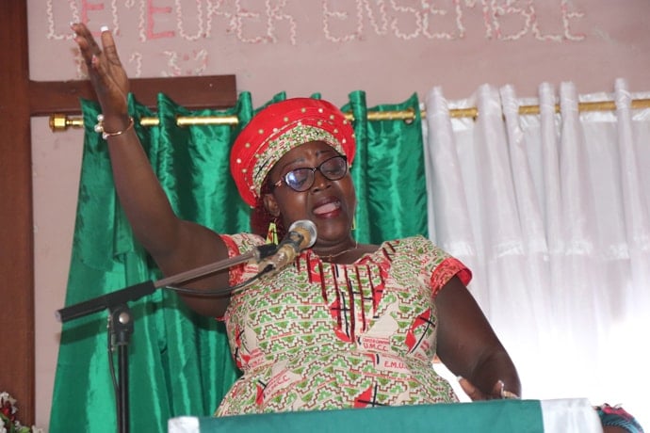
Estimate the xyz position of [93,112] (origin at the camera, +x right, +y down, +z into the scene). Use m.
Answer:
(-0.64, -0.29, 5.55)

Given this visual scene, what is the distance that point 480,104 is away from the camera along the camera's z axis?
5792 mm

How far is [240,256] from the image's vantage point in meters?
3.37

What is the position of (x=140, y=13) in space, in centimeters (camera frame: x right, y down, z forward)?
(-57, -62, 613)

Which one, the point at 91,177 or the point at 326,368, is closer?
the point at 326,368

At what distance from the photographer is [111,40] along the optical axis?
12.2 ft

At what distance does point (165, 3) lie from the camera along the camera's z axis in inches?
243

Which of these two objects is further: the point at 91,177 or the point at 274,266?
the point at 91,177

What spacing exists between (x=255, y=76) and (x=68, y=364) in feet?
4.25

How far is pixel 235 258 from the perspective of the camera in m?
3.35

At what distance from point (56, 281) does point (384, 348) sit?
181 centimetres

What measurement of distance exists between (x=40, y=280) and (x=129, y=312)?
2521mm

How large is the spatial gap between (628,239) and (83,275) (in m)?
1.55

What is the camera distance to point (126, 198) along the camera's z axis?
4066 millimetres

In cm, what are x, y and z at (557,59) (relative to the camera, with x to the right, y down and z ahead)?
(72, -49, 619)

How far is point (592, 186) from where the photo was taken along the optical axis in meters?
5.82

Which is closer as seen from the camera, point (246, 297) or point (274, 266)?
point (274, 266)

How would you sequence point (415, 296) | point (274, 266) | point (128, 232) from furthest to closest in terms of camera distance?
point (128, 232), point (415, 296), point (274, 266)

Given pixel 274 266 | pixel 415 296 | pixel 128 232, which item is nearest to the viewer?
pixel 274 266

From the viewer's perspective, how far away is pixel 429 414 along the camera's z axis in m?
2.90

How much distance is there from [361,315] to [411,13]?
2.24m

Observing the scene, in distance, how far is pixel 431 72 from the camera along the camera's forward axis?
6.14 meters

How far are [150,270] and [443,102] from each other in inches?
40.0
